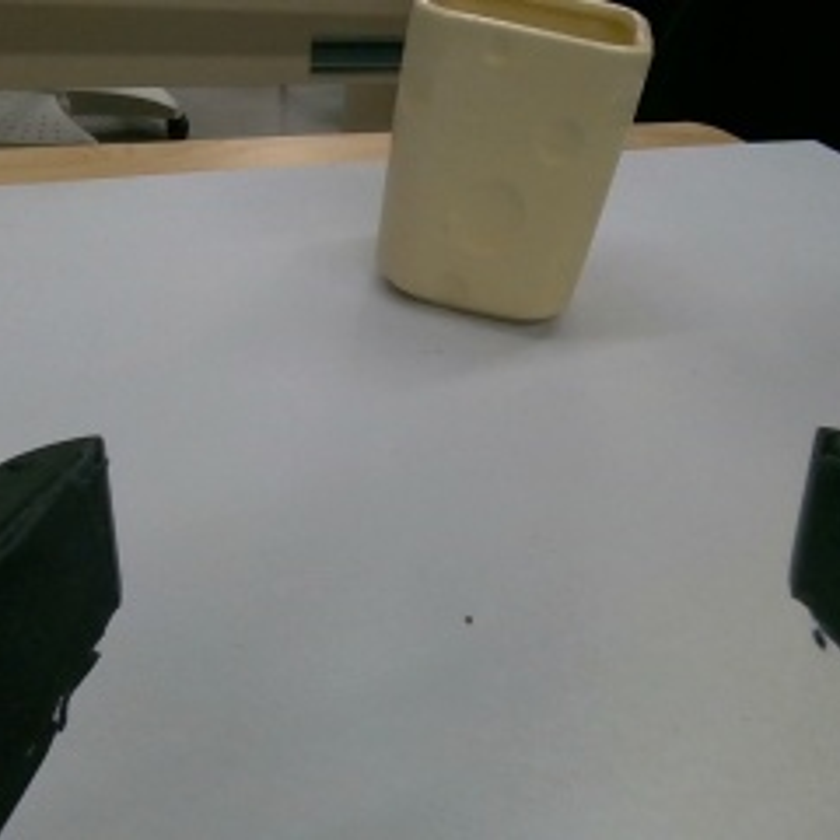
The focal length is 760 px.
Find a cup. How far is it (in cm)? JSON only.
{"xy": [519, 68], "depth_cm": 24.4}
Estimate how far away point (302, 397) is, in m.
0.258
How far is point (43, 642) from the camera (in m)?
0.072
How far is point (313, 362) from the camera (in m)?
0.274
